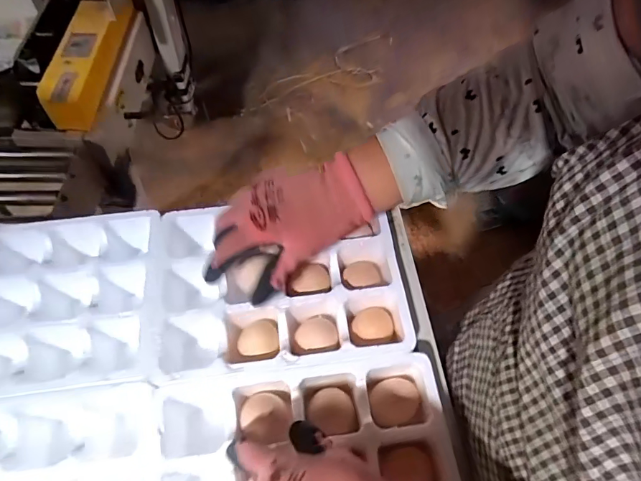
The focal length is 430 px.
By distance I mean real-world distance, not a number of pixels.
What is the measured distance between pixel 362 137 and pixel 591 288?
6.193 ft

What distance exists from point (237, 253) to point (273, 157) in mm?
1543

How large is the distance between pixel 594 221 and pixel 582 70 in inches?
5.41

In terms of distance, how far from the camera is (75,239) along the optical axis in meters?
0.482

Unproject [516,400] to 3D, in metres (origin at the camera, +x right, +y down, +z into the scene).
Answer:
(0.133, 0.109, 0.294)

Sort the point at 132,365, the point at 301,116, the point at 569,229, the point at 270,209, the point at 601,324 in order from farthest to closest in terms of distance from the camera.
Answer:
the point at 301,116
the point at 132,365
the point at 270,209
the point at 569,229
the point at 601,324

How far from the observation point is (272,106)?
196.2 centimetres

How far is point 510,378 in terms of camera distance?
0.988 feet

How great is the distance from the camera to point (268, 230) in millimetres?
348

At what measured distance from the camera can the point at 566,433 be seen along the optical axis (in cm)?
23.5

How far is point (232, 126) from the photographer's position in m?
1.848

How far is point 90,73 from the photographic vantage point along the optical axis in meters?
0.857

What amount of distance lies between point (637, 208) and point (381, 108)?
1989 millimetres

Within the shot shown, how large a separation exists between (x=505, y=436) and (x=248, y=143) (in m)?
1.657

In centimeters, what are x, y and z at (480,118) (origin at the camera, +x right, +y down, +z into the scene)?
(12.3, -9.4, 33.2)

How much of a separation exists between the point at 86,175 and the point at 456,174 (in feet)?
2.659

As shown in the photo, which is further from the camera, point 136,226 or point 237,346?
point 136,226

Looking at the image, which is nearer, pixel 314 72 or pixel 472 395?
pixel 472 395

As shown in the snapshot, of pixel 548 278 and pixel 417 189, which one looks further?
pixel 417 189

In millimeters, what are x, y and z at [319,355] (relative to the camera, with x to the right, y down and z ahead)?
(-1, 103, 388)

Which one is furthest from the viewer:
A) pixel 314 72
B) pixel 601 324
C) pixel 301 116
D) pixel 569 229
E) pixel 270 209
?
pixel 314 72

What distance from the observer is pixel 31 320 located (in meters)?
0.424

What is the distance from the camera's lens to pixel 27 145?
87.6 cm
